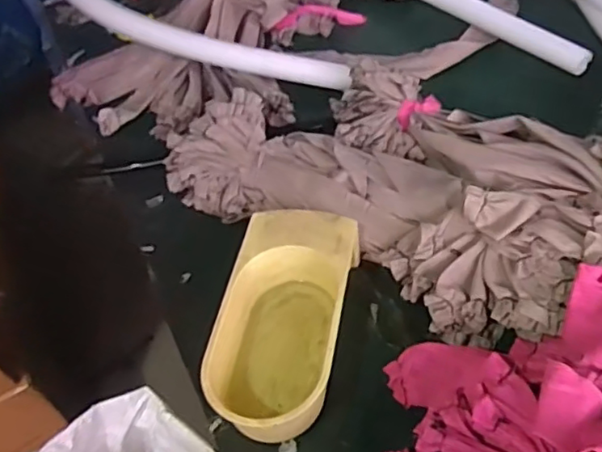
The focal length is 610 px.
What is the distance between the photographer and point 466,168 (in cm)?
81.7

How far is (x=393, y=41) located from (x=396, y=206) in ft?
1.815

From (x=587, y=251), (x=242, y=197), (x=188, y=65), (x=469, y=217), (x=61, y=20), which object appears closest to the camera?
(x=587, y=251)

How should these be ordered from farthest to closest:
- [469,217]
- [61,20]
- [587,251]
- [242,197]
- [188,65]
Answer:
[61,20]
[188,65]
[242,197]
[469,217]
[587,251]

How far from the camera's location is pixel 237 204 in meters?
0.873

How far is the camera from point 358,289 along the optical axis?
810 mm

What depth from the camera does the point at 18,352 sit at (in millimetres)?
1084

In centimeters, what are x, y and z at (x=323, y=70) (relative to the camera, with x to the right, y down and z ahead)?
(4.3, -28.9, 113.9)

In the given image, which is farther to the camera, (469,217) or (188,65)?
(188,65)

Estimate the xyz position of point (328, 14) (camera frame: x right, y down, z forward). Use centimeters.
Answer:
(5.3, -40.3, 116.4)

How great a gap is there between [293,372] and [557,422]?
31.7 centimetres

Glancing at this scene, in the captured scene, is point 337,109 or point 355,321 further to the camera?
point 337,109

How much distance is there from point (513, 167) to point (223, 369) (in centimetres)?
44.3

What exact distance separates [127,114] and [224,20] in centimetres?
25.2

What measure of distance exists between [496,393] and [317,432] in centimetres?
21.2

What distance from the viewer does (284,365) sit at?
2.457 ft

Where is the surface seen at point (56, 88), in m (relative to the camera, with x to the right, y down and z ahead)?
(-0.413, -0.233, 1.083)

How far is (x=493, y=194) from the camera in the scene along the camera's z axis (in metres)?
0.737

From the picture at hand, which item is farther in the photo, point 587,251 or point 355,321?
point 355,321

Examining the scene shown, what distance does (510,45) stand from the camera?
1.076 meters

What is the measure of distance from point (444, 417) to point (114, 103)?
75.0cm

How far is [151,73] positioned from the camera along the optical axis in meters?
1.122

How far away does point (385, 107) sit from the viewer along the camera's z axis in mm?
916
